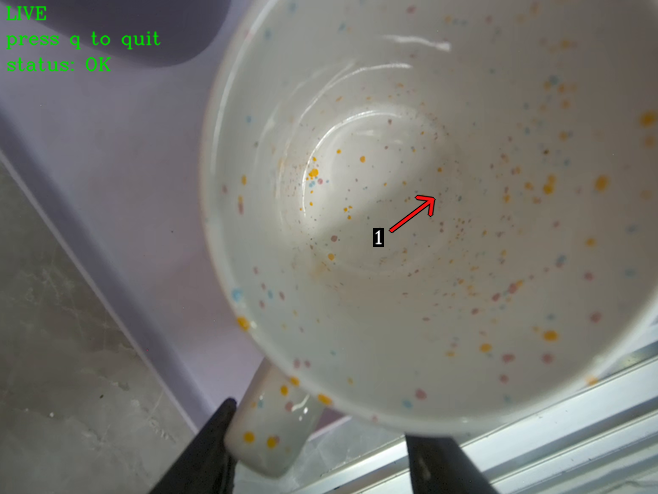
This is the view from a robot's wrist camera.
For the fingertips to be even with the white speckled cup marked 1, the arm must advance 63 millimetres.
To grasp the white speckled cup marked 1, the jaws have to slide right.
